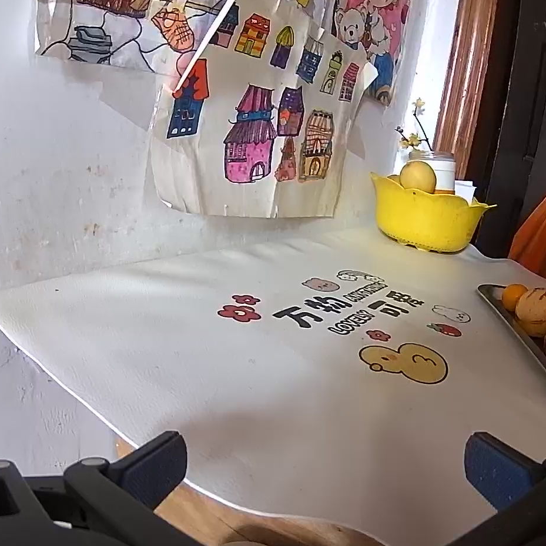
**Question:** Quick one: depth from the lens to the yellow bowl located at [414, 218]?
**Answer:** 0.655 meters

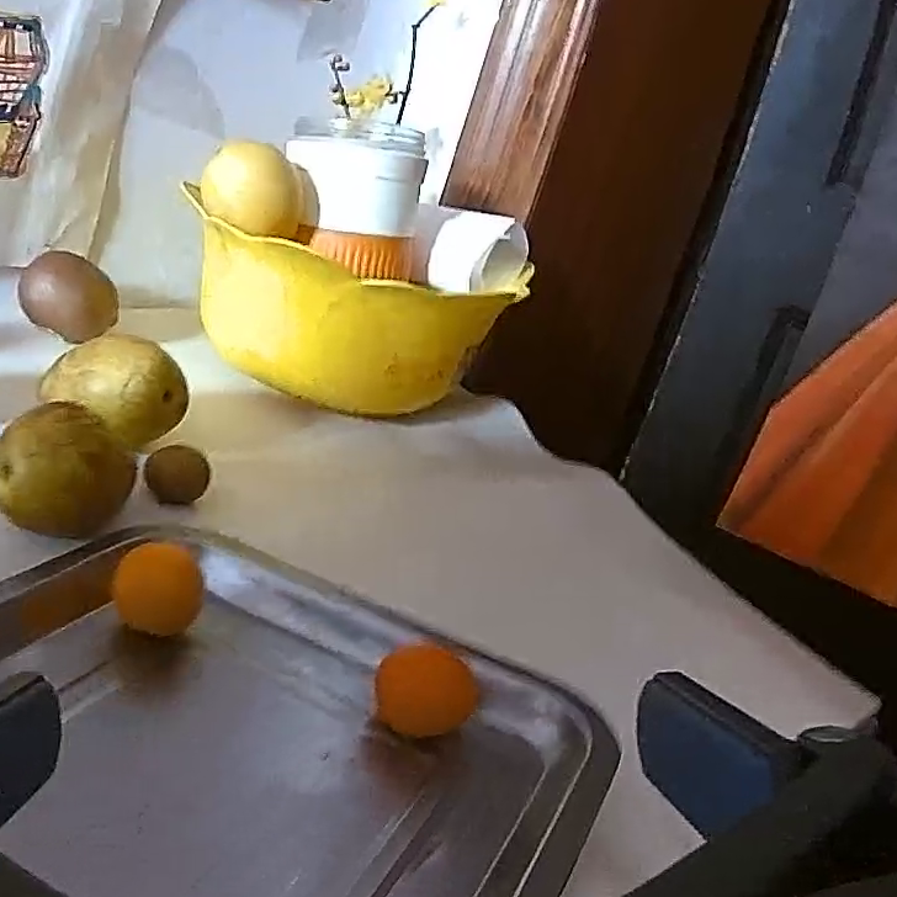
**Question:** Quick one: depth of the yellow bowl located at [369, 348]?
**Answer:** 0.495 meters

